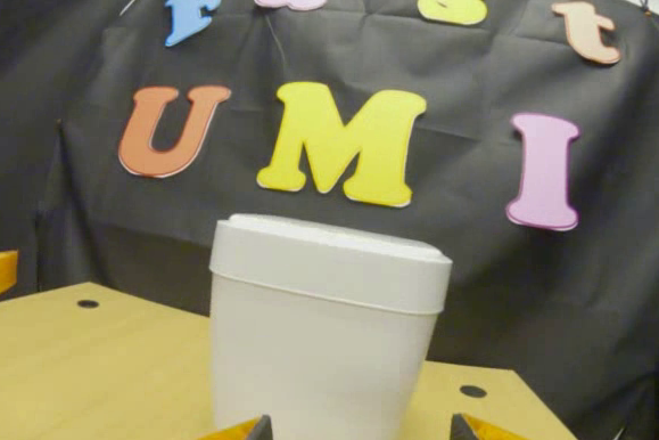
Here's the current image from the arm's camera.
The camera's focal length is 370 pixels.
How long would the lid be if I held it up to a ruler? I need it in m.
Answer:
about 0.191 meters
